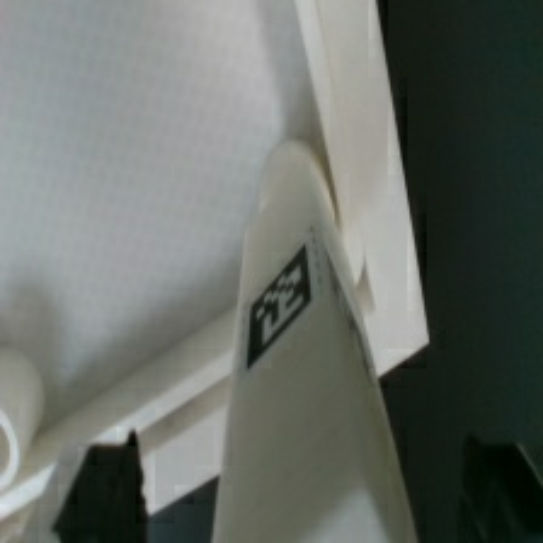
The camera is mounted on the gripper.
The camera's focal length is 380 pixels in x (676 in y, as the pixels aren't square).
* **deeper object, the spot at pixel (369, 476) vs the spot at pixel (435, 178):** The spot at pixel (435, 178)
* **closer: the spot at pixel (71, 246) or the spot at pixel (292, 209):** The spot at pixel (292, 209)
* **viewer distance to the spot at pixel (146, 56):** 0.178 m
